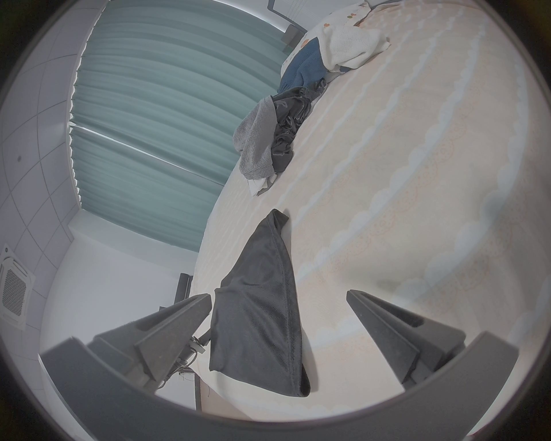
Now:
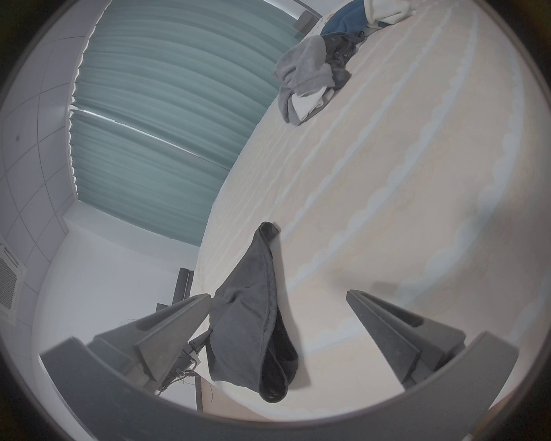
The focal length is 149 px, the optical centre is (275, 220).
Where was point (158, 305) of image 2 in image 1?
[160, 308]
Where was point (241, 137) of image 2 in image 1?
[232, 155]
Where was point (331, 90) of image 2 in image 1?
[273, 175]
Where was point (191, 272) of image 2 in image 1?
[191, 277]
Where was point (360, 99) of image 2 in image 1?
[282, 206]
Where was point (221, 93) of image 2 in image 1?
[211, 113]
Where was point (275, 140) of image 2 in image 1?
[244, 194]
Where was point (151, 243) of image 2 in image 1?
[153, 250]
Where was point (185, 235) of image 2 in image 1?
[185, 242]
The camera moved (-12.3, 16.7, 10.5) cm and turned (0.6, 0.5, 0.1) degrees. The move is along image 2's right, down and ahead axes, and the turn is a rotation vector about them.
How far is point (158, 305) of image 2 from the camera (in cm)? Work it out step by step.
Same point in image 1: (160, 308)
Lens distortion: too large to triangulate
Estimated depth ~ 157.0 cm
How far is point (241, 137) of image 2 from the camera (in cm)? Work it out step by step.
Same point in image 1: (232, 155)
Lens distortion: too large to triangulate
Estimated depth ~ 141.3 cm
